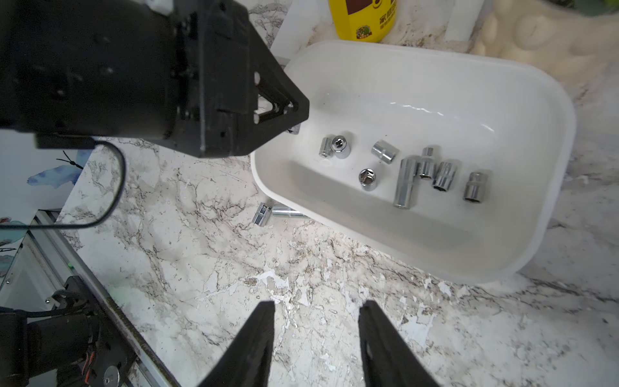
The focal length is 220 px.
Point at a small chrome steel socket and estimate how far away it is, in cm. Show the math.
Pixel: (446, 173)
Opposite edges: (439, 190), (450, 162)
Size in pixels = √((450 - 439)² + (190 - 162)²) = 30 px
True size ≈ 2.8 cm
Depth = focal length · true size / size in pixels = 220 · 2.8 / 30 = 20.5 cm
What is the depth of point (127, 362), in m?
0.298
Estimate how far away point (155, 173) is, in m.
0.369
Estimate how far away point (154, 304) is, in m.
0.317
